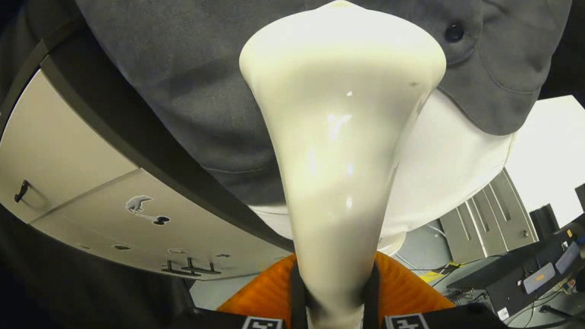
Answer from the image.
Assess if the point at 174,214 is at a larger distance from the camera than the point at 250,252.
No.

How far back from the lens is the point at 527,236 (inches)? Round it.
12 inches.

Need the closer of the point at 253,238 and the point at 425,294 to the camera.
The point at 425,294.

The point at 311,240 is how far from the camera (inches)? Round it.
4 inches.

